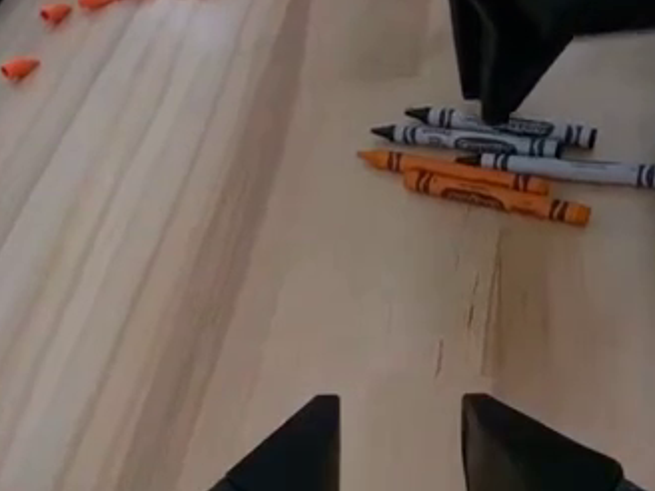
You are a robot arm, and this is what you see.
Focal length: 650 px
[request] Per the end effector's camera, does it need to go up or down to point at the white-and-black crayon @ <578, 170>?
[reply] Up
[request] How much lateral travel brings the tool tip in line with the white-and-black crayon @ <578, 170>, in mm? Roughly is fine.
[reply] 86 millimeters to the right
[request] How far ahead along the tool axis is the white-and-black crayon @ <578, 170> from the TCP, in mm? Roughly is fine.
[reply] 189 millimeters
